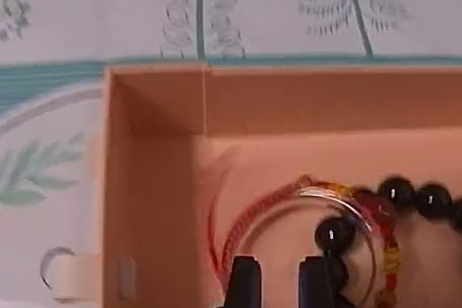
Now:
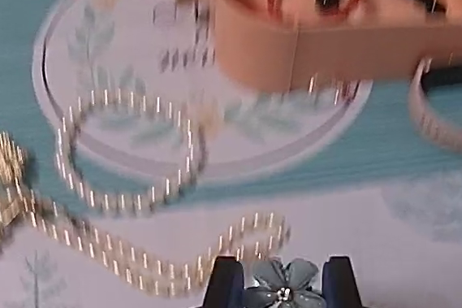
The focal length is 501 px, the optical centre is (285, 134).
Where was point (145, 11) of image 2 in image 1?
[33, 254]
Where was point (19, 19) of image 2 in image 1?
out of view
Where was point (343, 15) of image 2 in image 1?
out of view
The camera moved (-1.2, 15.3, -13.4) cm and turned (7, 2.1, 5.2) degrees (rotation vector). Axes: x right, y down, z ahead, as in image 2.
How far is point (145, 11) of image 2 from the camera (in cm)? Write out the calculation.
In image 1: (33, 254)
Lens distortion: too large to triangulate
Estimated depth ≈ 29.6 cm
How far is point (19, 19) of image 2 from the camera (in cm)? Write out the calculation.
In image 1: out of view, so can't triangulate
Estimated depth ≈ 28.5 cm
